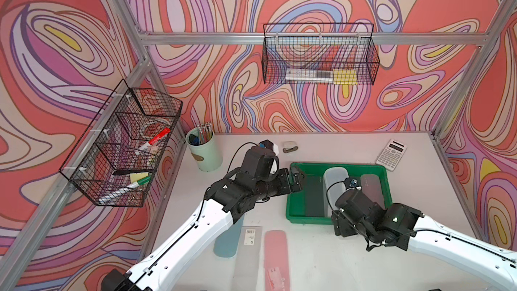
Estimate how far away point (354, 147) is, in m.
1.168
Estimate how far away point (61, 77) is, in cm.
62.9
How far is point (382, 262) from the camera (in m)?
0.879
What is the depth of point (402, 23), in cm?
90.7
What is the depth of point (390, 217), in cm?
53.6
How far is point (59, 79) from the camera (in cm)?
62.5
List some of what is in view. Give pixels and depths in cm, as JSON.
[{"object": "clear box in basket", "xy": [303, 75], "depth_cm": 83.3}, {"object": "green pen cup", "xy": [203, 146], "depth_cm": 98.5}, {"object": "pink pencil case", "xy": [276, 242], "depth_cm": 90.6}, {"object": "white scientific calculator", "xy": [390, 158], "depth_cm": 111.9}, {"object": "clear frosted pencil case", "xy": [245, 273], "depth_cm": 84.3}]
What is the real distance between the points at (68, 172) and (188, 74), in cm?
55.5
